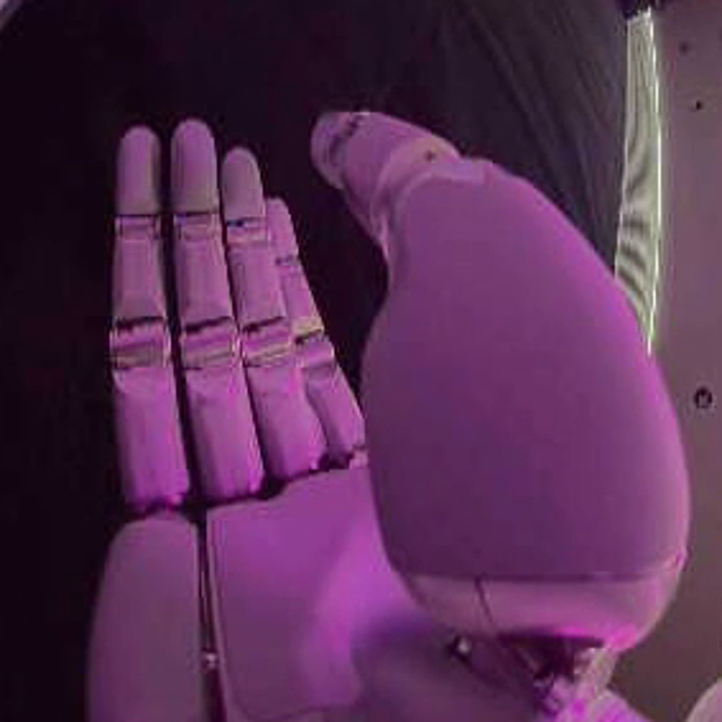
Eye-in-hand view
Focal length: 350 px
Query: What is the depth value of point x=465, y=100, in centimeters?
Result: 80.3 cm
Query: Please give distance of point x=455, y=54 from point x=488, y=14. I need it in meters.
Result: 0.233 m
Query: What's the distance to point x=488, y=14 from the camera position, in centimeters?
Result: 78.6 cm
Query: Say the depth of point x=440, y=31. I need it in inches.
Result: 28.3 in
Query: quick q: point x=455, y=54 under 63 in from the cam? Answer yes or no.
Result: Yes
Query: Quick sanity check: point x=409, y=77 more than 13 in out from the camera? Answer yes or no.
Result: Yes
